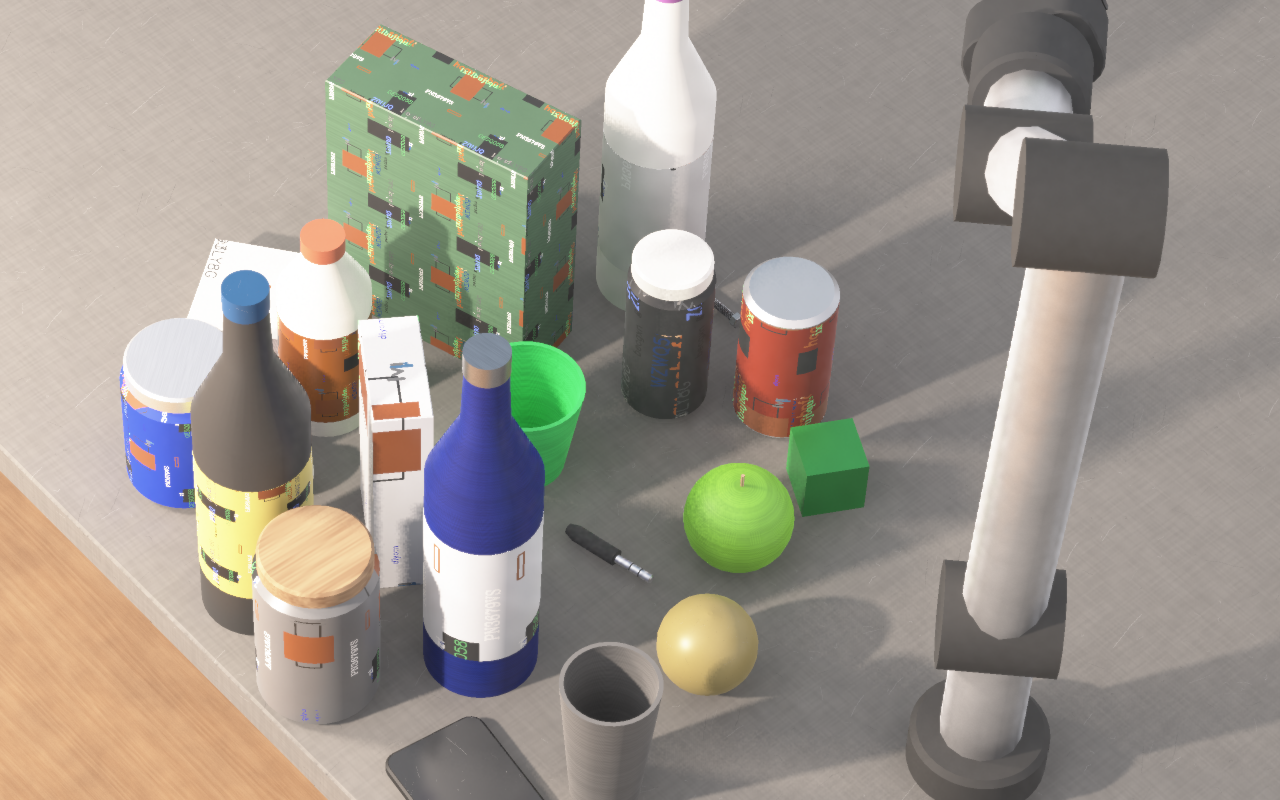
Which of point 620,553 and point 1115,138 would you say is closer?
point 620,553

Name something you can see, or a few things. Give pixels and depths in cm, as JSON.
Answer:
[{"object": "box", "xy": [453, 194], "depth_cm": 274.9}, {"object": "cup", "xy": [608, 719], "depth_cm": 262.1}]

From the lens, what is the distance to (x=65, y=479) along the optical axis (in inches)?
109.68

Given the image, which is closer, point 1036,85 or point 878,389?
point 1036,85

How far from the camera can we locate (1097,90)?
10.085 feet

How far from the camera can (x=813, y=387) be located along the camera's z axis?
2.801 m

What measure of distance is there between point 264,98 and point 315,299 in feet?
1.142

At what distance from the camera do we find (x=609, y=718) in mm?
2621

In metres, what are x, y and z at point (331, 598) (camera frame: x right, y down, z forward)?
(-0.193, 0.124, 2.562)

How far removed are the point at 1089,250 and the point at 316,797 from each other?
59.34 inches

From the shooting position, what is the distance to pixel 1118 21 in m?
3.124

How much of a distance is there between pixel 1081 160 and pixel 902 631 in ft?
2.122

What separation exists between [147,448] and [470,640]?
0.879 feet

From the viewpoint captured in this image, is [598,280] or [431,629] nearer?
[431,629]

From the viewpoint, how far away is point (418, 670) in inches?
106.04

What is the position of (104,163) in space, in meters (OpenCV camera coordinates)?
(-0.390, -0.172, 2.980)

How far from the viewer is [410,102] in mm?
2734

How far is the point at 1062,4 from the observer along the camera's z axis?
250.8 cm
